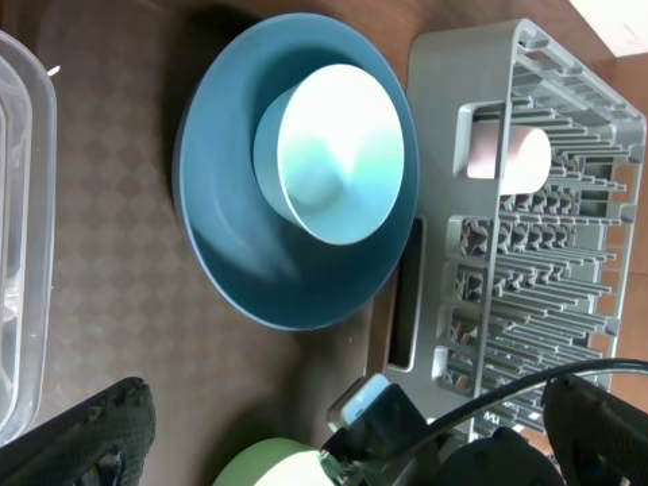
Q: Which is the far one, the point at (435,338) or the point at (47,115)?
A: The point at (435,338).
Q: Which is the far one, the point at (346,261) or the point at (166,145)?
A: The point at (346,261).
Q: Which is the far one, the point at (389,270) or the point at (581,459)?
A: The point at (389,270).
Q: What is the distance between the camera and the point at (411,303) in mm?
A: 414 mm.
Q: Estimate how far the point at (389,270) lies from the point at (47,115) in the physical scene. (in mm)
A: 239 mm.
